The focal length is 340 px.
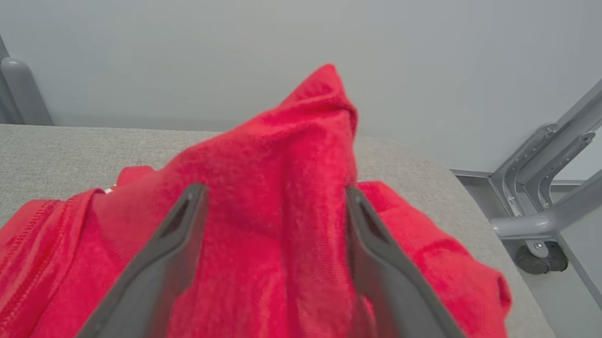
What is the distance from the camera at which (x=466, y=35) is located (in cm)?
56.5

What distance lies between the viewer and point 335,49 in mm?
552

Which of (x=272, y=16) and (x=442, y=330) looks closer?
(x=442, y=330)

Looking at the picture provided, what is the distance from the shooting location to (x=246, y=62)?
544mm

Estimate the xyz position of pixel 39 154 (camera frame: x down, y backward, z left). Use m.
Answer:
(-0.012, -0.243, 0.203)

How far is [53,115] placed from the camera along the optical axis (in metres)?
0.566

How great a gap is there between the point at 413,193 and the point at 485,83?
45.6 centimetres

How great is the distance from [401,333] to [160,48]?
1.773ft

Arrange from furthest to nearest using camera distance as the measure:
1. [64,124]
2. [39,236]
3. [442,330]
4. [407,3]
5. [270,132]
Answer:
1. [64,124]
2. [407,3]
3. [39,236]
4. [270,132]
5. [442,330]

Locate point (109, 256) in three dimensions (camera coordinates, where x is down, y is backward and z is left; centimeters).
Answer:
(4.7, -16.9, 10.2)

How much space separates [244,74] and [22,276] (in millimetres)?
462

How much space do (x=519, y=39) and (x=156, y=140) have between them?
1.992 feet

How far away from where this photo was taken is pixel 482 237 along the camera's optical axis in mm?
293

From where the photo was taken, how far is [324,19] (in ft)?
1.669

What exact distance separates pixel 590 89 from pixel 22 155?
0.935 metres

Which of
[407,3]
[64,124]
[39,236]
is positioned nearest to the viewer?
[39,236]

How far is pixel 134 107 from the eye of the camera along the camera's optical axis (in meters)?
0.578

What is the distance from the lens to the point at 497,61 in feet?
2.018

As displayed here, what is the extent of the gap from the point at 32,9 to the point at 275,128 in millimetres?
513

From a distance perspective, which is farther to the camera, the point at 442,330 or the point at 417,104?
the point at 417,104

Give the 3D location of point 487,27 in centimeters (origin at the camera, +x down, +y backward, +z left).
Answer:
(-22.9, -55.9, -30.0)

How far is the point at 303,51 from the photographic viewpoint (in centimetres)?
54.5

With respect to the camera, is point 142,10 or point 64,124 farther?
point 64,124
